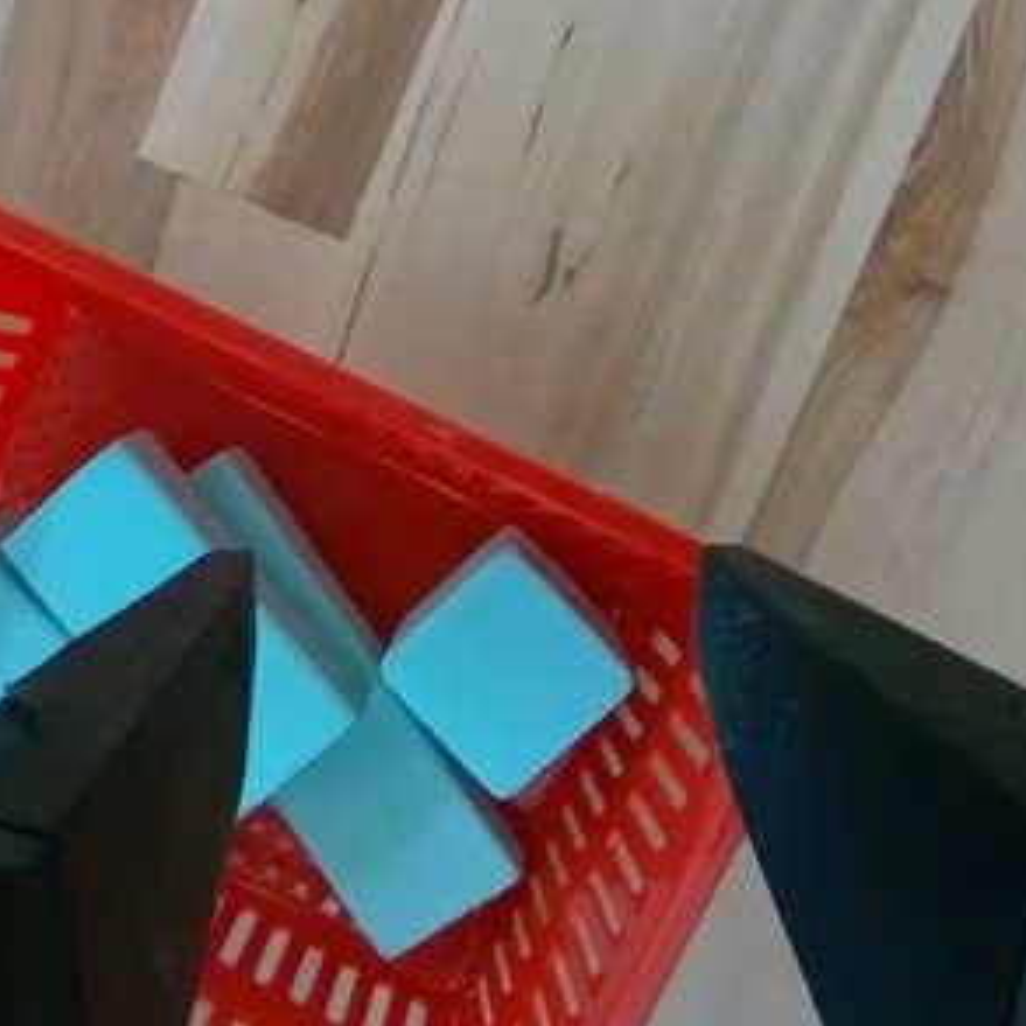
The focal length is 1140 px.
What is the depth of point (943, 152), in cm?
19.8
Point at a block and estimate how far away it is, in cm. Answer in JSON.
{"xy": [505, 663], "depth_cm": 17.8}
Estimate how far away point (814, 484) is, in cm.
20.2
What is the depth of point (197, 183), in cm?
21.6
